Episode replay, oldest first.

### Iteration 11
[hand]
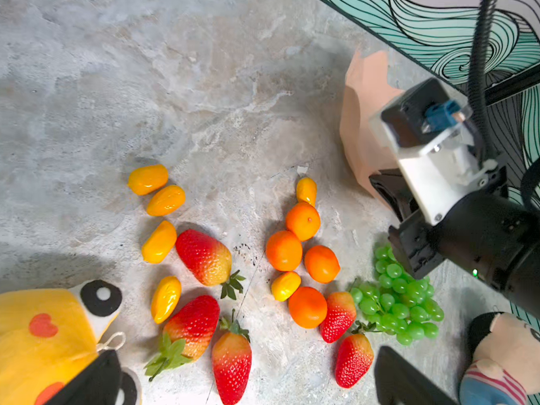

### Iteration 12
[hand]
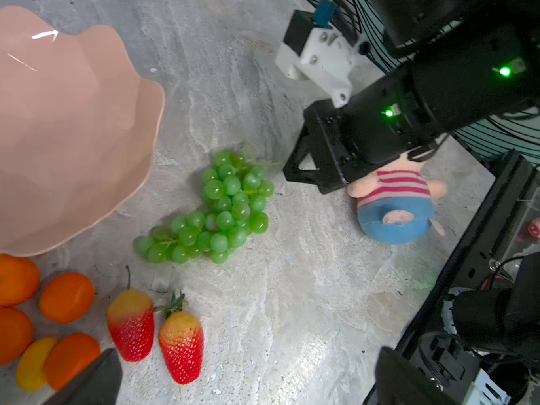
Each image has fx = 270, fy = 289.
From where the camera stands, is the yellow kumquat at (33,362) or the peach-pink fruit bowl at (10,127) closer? The yellow kumquat.
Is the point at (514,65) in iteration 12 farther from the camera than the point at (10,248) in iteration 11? No.
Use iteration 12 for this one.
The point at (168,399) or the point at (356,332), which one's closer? The point at (168,399).
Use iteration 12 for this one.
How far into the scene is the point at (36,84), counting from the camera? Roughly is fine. About 29 cm.
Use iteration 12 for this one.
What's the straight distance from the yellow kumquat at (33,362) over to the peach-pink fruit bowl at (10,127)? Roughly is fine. About 23 cm.
